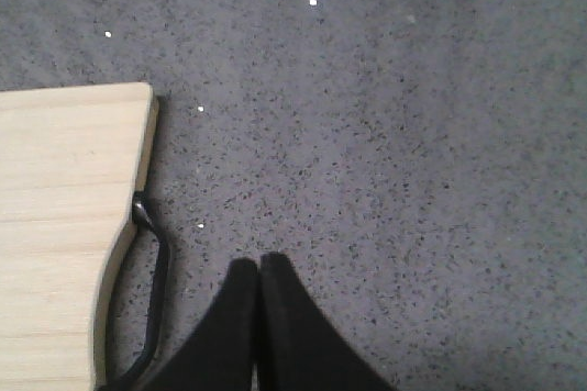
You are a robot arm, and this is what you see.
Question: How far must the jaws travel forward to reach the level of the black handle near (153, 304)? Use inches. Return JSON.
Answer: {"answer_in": 4.3}

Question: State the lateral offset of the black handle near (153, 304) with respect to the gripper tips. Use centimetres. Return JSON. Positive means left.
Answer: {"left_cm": 5.0}

